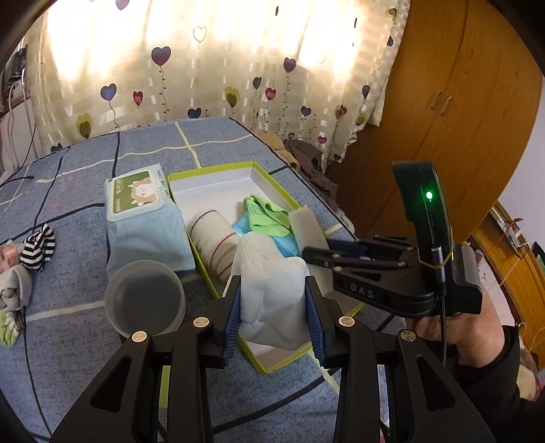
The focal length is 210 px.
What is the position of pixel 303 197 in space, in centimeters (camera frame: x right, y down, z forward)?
(5.5, -5.4, 35.3)

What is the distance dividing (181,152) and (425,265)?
1.448 feet

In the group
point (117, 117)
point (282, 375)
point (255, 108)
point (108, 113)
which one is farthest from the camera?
point (255, 108)

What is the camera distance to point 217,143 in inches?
17.28

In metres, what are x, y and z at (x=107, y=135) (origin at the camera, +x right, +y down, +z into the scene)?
(-0.431, -0.246, 0.384)

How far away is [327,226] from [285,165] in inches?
6.32

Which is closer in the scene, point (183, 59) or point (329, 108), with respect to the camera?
point (183, 59)

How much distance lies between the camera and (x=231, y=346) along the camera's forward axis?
0.245ft

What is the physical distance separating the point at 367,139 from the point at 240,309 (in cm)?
101.6

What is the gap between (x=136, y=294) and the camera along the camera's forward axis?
0.454ft

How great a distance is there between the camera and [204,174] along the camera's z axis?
1.024 ft

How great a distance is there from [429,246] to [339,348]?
95 mm

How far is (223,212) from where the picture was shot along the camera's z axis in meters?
0.296

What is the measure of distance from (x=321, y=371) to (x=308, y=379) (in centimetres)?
1.7

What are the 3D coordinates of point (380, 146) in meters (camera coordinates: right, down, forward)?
(0.510, -0.384, 0.828)

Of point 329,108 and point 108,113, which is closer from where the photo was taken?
point 108,113

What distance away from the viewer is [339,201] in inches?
43.71

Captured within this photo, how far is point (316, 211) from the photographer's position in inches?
13.21

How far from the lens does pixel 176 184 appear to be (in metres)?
0.291

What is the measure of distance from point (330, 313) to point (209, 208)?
0.820 ft

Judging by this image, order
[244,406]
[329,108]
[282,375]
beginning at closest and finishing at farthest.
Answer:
[244,406] → [282,375] → [329,108]

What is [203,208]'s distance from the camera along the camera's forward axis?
292 millimetres
